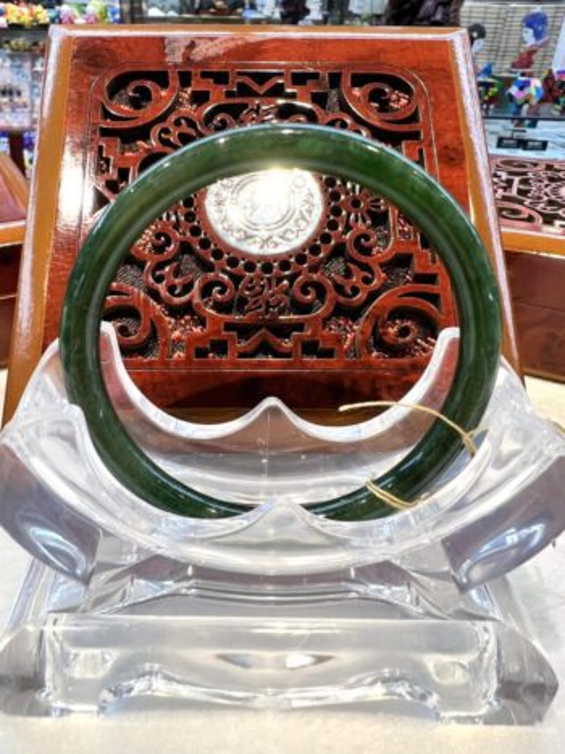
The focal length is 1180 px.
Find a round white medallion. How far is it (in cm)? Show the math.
Pixel: (265, 210)
Edge pixels: (207, 215), (323, 205)
Span in pixels = √((323 - 207)² + (215 - 205)²) = 116 px
Actual span ≈ 2.6 cm
Depth = focal length × actual span / span in pixels = 1180 × 2.6 / 116 = 26.4 cm
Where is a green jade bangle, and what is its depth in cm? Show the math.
Pixel: (247, 160)
Edge pixels: (63, 315), (496, 286)
Span in pixels = √((496 - 63)² + (315 - 286)²) = 434 px
Actual span ≈ 7.5 cm
Depth = focal length × actual span / span in pixels = 1180 × 7.5 / 434 = 20.4 cm
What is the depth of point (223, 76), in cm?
27.2
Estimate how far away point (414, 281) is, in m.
0.26
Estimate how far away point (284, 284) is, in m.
0.26
